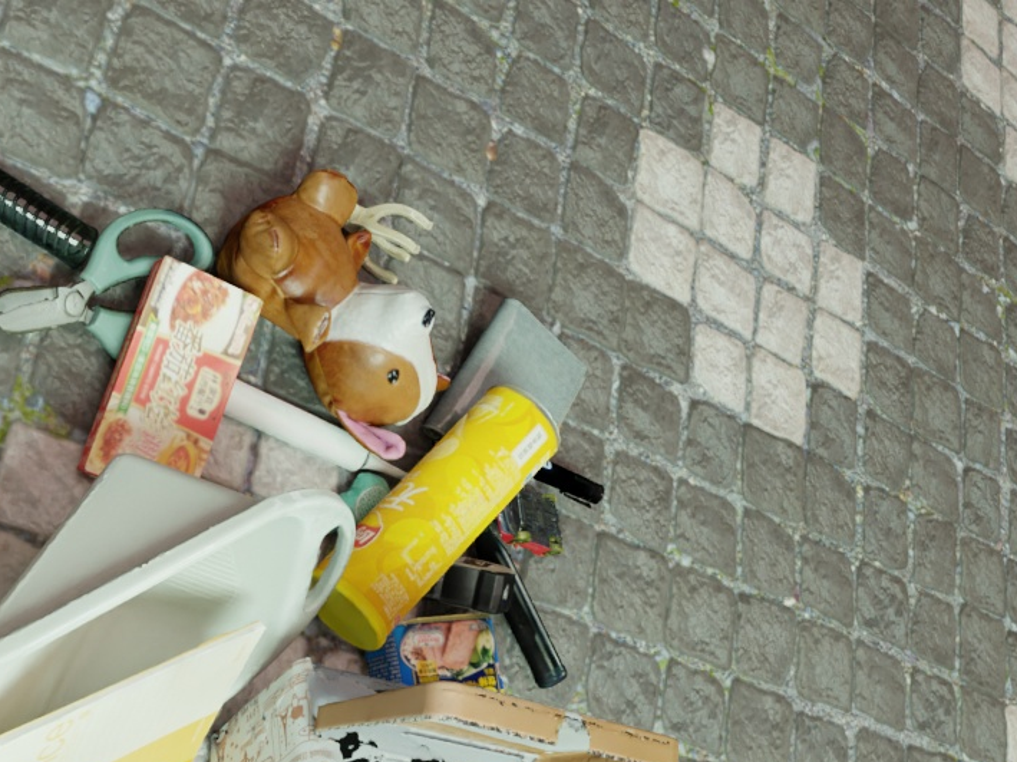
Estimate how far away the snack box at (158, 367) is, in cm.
87.1
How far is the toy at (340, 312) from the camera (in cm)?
94.3
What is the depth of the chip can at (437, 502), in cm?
93.0
